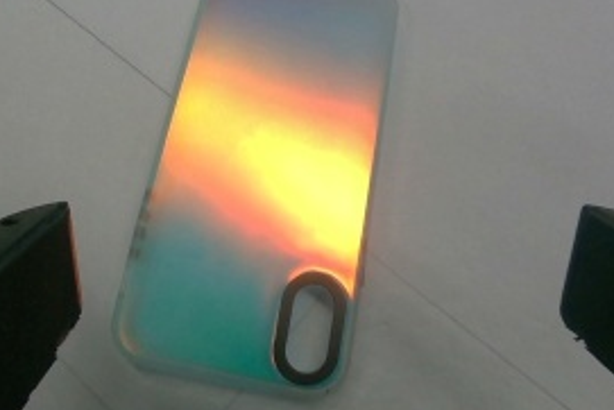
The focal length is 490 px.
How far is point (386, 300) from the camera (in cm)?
15.9
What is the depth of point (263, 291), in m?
0.161
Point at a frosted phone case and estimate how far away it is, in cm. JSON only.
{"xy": [248, 234], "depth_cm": 16.8}
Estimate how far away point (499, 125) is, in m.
0.174
